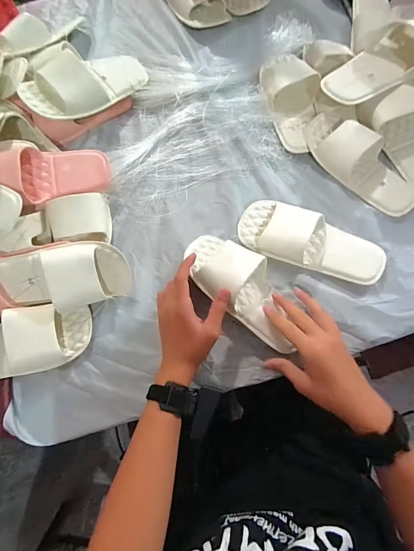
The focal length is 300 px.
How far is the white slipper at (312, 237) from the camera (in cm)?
48.6
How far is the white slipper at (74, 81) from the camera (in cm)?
57.0
